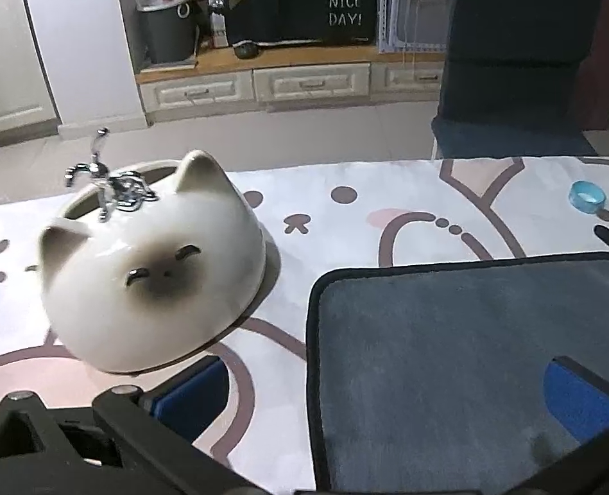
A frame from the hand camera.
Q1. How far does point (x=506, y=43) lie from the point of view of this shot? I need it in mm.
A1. Roughly 952 mm from the viewpoint.

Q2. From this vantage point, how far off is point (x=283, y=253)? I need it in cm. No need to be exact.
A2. Depth: 40 cm.

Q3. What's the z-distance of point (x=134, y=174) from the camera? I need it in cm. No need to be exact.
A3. Somewhere near 29 cm.

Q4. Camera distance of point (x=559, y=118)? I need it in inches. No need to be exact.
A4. Roughly 43 in from the viewpoint.

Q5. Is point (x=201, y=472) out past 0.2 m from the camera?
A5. No

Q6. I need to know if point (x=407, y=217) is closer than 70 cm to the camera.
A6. Yes

